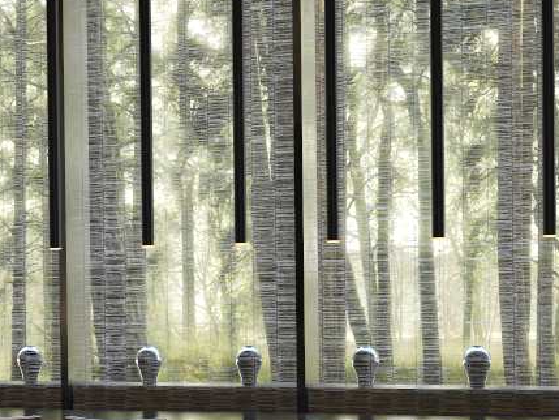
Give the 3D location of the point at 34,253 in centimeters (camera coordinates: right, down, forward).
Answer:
(-153, 27, 718)

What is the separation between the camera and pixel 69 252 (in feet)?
23.3

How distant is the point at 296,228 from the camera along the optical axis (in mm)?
6678

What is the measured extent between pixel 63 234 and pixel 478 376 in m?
2.64

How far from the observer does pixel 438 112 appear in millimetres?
5312

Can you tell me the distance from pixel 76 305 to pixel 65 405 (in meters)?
0.62

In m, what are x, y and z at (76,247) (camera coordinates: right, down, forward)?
(-1.27, 0.23, 7.19)

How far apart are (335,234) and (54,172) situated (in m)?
1.48

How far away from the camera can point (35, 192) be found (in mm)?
21509

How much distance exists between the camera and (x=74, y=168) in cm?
722

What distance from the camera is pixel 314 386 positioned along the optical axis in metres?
6.65

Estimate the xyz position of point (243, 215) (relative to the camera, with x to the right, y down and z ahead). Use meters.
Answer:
(-0.17, 0.03, 5.53)

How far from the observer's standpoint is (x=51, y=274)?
21317mm

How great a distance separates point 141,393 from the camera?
6.93 m

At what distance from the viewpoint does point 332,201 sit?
5412 mm
